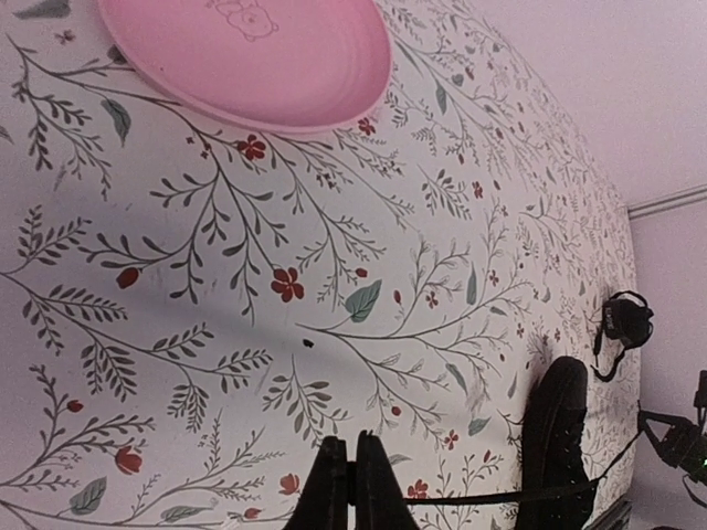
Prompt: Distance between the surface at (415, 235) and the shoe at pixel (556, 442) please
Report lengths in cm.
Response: 22.7 centimetres.

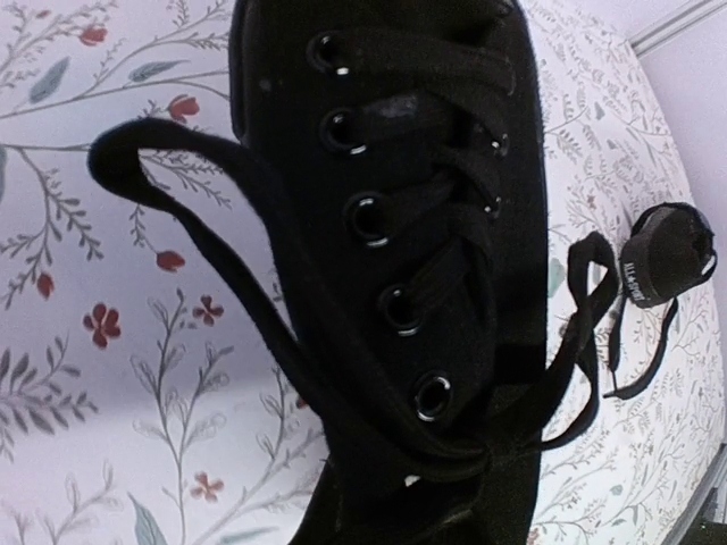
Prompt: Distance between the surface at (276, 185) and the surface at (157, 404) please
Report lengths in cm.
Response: 11.9 centimetres.

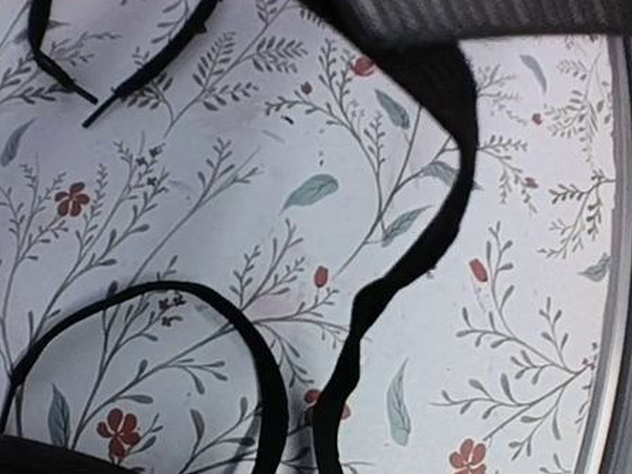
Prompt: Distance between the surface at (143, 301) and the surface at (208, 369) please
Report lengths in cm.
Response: 3.4 centimetres.

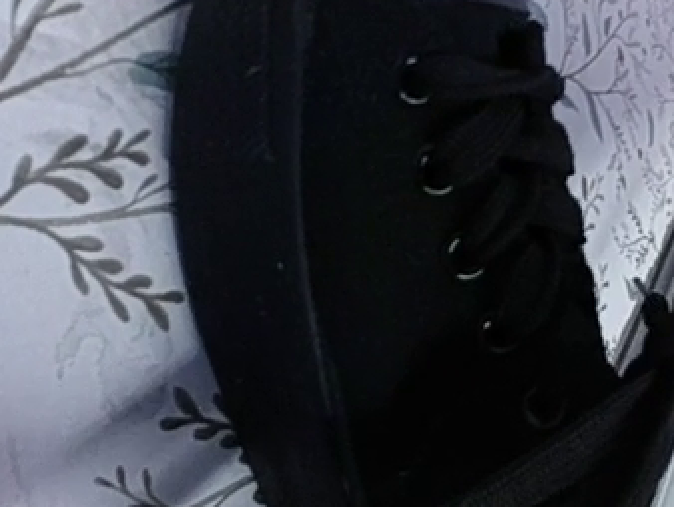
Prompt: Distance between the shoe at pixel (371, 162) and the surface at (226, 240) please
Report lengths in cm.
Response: 2.8 centimetres.

